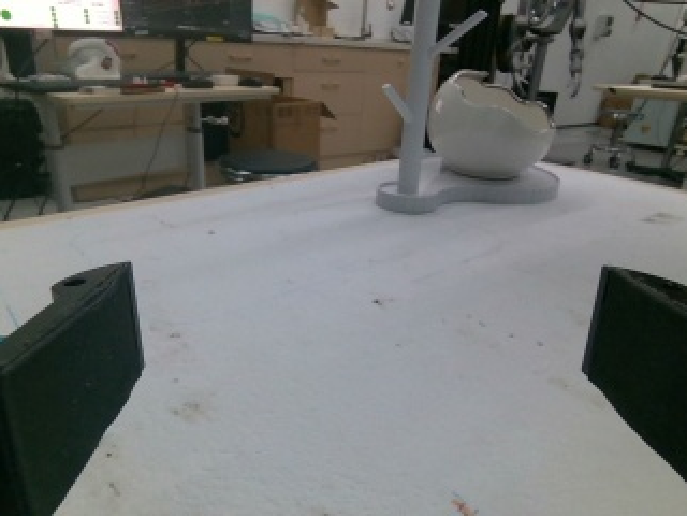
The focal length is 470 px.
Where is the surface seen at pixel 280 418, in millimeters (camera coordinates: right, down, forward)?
(-26, 64, 186)

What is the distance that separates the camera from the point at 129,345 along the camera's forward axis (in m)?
0.08

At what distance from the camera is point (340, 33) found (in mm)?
3347

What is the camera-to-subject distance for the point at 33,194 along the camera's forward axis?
7.697 ft

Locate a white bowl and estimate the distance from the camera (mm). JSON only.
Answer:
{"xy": [486, 121], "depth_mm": 474}

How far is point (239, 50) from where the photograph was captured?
254.7cm

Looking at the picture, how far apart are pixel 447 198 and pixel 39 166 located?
2.55 m

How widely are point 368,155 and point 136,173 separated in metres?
1.88

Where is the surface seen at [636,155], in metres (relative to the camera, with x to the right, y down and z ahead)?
(2.380, -0.831, 3.917)

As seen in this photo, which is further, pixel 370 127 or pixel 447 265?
pixel 370 127

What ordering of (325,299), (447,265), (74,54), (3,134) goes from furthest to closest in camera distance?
(3,134), (74,54), (447,265), (325,299)

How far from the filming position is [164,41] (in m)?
2.18

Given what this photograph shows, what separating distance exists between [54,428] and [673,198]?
64.2 cm

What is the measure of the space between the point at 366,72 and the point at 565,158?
1806mm

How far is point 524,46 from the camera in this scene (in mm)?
3248

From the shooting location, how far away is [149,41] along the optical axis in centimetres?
214.0

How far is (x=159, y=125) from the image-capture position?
1992mm

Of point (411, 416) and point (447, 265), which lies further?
point (447, 265)
